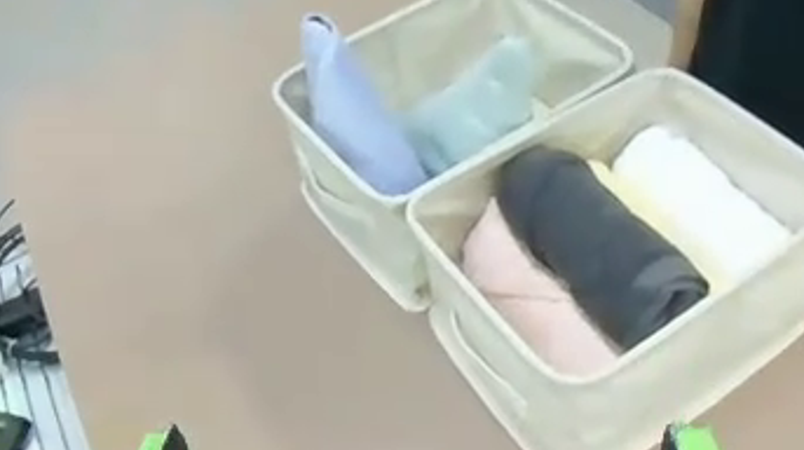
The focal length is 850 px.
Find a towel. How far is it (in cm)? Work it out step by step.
Location: (619, 268)
Opposite edges: (558, 276), (626, 208)
Apparent span = sqrt((626 - 558)^2 + (276 - 208)^2) = 96 px
True span ≈ 7.1 cm
Distance from the camera = focal length * true span / apparent span = 850 * 7.1 / 96 = 62.9 cm
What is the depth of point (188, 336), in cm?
77.4
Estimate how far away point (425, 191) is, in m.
0.65
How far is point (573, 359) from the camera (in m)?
0.62
